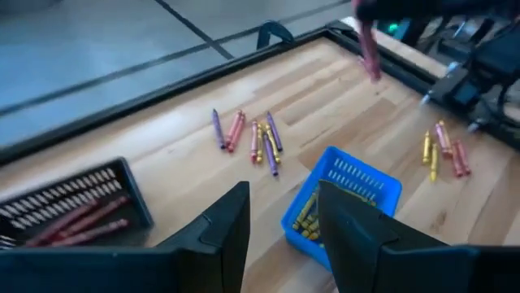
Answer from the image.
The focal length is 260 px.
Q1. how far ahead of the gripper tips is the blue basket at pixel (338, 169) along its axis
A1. 265 millimeters

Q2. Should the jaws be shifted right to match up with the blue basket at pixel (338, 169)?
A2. yep

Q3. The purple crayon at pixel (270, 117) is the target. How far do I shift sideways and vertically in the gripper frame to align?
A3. 4 millimeters right, 56 millimeters down

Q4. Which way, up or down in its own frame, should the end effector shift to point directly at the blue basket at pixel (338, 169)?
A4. down

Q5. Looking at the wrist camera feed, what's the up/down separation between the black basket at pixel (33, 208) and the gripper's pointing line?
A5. 113 millimeters down

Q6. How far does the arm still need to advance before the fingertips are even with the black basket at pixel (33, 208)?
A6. 163 millimeters

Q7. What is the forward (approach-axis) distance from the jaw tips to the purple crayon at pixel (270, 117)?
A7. 378 millimeters

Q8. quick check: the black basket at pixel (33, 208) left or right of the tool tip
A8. left

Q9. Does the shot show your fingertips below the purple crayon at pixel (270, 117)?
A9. yep

